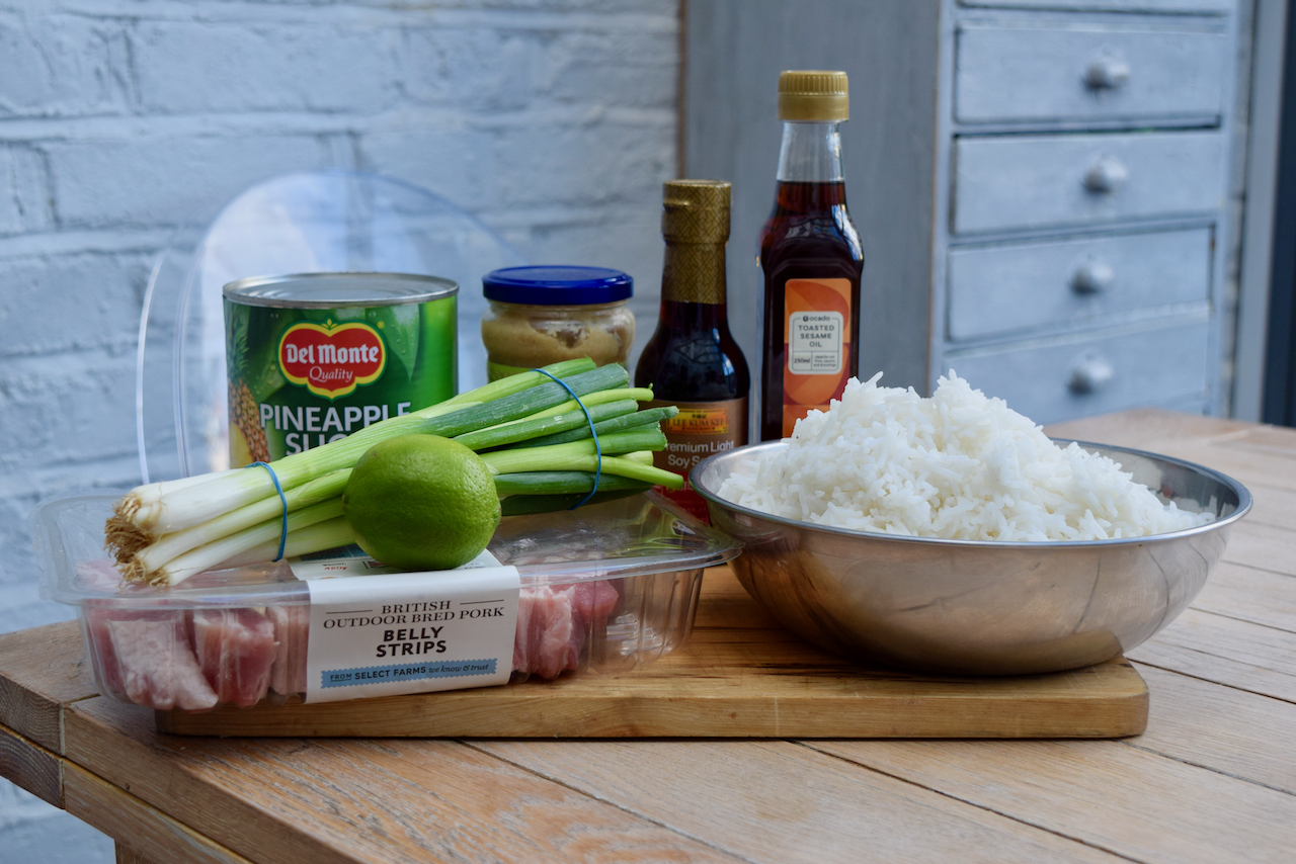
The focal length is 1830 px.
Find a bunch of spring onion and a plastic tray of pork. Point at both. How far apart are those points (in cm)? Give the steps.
Bunch of spring onion: at (318, 476), depth ≈ 61.0 cm
Plastic tray of pork: at (266, 608), depth ≈ 56.3 cm
Gap in the image plane ≈ 4.0 cm
Depth gap = 61.0 − 56.3 = 4.7 cm
Distance = √(gap in the image plane² + depth gap²) = √(4.0² + 4.7²) = 6.2 cm
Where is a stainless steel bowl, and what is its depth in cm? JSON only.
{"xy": [977, 578], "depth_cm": 57.3}
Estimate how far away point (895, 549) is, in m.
0.57
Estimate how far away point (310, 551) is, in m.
0.61
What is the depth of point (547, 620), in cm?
59.4
